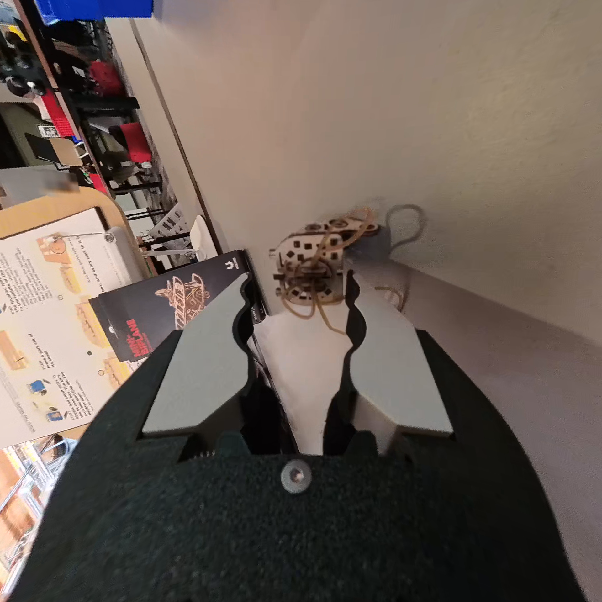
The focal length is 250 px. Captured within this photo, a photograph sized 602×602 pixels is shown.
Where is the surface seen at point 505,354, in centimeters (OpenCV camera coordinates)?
(8.9, 2.3, 11.0)

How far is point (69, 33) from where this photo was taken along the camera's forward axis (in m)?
3.44

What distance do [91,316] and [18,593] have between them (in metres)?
0.41

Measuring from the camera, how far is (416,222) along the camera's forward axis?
0.12 meters

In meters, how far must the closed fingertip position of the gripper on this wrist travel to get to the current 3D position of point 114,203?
0.32

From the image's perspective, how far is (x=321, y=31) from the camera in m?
0.12

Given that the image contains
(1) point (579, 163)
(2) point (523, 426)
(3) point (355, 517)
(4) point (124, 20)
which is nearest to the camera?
(3) point (355, 517)

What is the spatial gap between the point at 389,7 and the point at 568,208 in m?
0.10

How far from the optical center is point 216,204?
13.41 inches

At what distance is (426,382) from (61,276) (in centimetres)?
45.6

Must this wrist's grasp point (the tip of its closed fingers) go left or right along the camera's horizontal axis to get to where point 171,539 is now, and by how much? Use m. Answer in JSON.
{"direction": "left", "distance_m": 0.021}

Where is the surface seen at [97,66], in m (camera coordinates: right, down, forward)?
(-2.631, -3.024, 3.263)

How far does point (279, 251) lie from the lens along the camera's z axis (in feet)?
0.45

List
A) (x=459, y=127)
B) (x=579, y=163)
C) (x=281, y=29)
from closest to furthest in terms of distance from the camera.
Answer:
(x=579, y=163), (x=459, y=127), (x=281, y=29)

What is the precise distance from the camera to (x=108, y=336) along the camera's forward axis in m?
0.33

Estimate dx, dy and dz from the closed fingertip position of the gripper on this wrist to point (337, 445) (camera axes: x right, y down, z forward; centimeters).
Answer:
(4.2, 18.0, 13.8)

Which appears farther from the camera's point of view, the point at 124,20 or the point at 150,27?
the point at 124,20

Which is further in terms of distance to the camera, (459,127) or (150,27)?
(150,27)

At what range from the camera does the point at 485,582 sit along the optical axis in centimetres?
3.8

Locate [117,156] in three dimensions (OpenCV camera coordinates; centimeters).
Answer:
(-258.9, -203.5, 356.8)

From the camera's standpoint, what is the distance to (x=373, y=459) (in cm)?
5.2

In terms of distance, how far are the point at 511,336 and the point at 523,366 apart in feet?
0.04

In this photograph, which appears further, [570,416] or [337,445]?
[337,445]

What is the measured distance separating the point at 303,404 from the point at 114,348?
0.26 metres

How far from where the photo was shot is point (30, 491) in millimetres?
3494

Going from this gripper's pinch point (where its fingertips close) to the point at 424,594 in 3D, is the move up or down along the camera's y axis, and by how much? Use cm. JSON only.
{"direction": "down", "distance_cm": 5.7}
